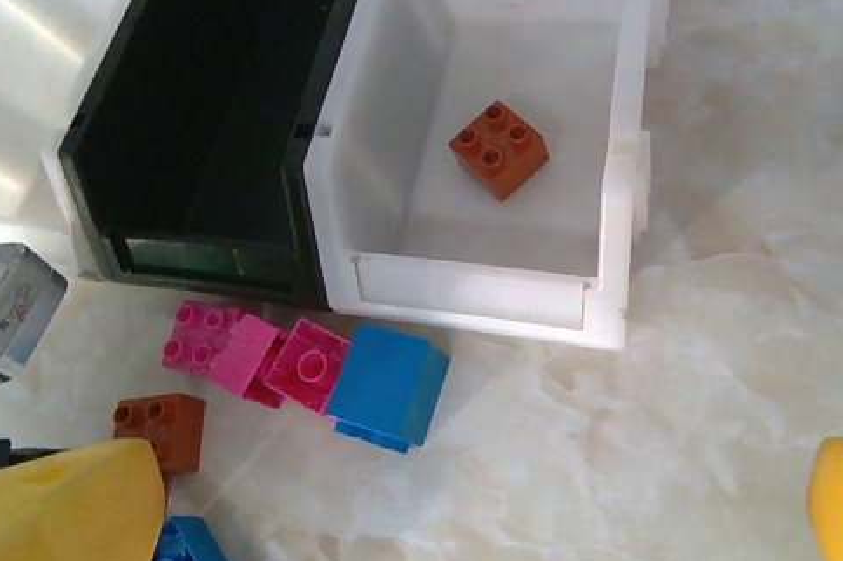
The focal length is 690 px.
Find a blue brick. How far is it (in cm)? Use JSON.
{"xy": [391, 377], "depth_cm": 26.5}
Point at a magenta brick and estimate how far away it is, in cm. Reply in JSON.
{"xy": [302, 373], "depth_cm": 28.5}
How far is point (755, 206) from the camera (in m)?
0.290
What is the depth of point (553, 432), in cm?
27.2
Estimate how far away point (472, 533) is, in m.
0.263
